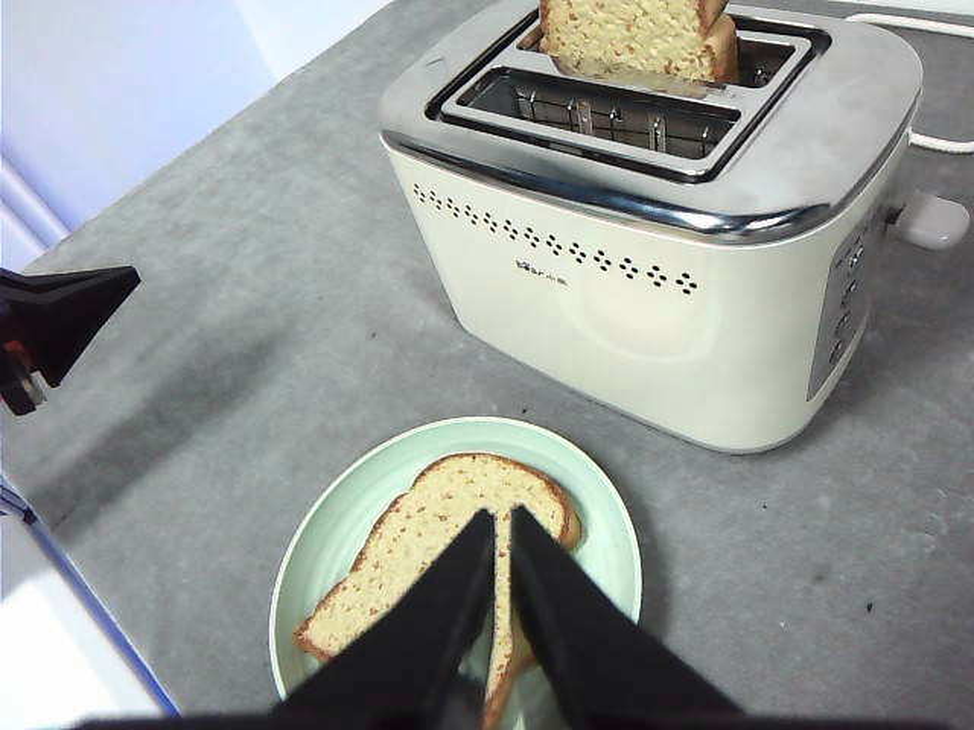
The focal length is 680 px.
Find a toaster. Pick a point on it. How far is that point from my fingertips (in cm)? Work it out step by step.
Where the fingertips would meet: pixel (504, 527), depth ≈ 12.3 cm
Toaster: pixel (661, 239), depth ≈ 27.7 cm
Ahead = object depth - fingertip depth = 27.7 - 12.3 = 15.4 cm
Right of the fingertips ≈ 6.4 cm
Down from the fingertips ≈ -8.0 cm
Straight-line distance = sqrt(ahead^2 + right^2 + down^2) = sqrt(15.4^2 + 6.4^2 + (-8.0)^2) = 18.5 cm
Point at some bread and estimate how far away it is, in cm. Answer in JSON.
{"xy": [685, 38], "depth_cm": 32.0}
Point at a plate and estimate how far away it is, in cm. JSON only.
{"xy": [332, 531], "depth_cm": 40.8}
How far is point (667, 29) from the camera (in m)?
0.32
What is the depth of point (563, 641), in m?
0.08
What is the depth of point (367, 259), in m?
0.59
